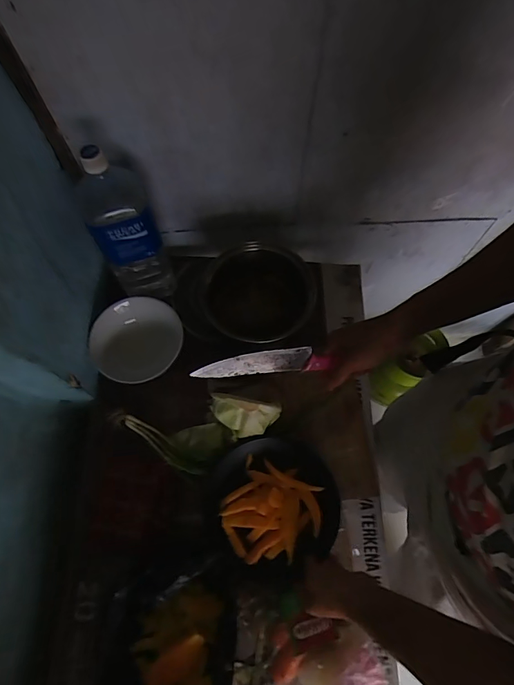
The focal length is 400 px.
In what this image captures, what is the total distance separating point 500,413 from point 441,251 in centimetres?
69.9

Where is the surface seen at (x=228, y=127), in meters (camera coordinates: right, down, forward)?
(-0.040, -0.303, 0.561)

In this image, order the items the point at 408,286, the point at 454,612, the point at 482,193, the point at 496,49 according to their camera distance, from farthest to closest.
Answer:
the point at 408,286 → the point at 482,193 → the point at 496,49 → the point at 454,612

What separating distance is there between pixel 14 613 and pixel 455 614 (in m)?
0.553

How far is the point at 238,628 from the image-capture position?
1.804 feet

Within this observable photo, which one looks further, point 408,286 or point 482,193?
point 408,286

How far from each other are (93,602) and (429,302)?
0.626 meters

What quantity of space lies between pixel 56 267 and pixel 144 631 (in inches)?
21.36

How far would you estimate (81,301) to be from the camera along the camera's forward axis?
66.0cm

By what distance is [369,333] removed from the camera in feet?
1.604

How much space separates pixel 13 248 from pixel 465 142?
66.3cm

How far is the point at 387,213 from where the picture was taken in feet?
2.491

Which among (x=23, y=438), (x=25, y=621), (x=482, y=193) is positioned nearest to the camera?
(x=25, y=621)

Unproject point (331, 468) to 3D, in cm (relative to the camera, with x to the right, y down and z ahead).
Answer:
(12.1, 20.4, 64.4)

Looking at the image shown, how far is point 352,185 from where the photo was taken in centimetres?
69.0

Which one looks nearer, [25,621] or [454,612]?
[454,612]

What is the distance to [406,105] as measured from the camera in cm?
54.5

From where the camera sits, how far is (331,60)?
0.482m

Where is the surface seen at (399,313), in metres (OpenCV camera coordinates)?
(0.169, -0.034, 0.471)

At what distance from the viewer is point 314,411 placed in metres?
0.669

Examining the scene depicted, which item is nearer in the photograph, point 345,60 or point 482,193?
point 345,60

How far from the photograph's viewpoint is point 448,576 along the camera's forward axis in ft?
1.380

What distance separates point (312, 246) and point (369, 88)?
350 millimetres
